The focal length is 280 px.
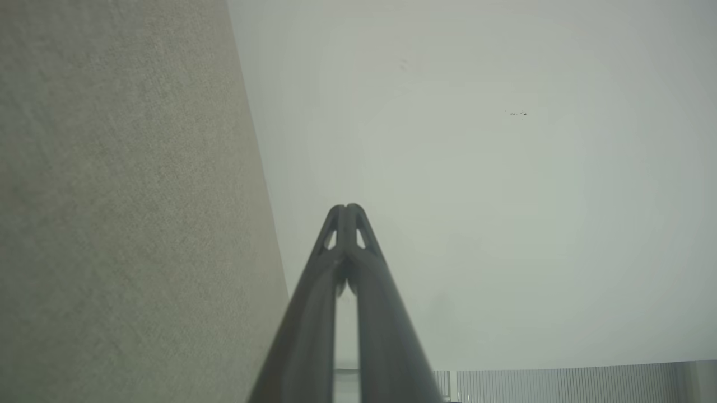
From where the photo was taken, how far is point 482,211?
647mm

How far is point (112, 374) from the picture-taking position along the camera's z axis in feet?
0.50

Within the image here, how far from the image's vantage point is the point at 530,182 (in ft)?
2.00

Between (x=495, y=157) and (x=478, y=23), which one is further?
(x=495, y=157)

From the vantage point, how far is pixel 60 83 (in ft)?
0.40

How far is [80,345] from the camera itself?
134 millimetres

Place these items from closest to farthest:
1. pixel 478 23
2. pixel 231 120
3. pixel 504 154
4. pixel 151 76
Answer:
1. pixel 151 76
2. pixel 231 120
3. pixel 478 23
4. pixel 504 154

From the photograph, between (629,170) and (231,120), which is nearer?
(231,120)

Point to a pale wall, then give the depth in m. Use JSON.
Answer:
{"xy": [504, 196], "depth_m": 0.629}

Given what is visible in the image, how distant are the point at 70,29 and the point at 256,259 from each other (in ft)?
0.96

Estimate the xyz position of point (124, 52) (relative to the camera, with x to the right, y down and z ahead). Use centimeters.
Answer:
(-14.0, -8.5, 15.8)

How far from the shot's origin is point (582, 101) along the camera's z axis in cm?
52.4

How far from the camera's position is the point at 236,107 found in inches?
12.17

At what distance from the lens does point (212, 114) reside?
0.26 m

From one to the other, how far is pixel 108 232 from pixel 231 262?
6.01 inches

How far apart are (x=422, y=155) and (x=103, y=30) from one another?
53.9cm

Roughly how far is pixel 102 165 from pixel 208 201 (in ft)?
0.35

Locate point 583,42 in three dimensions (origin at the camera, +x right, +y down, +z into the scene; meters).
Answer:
(0.415, -0.273, 0.475)
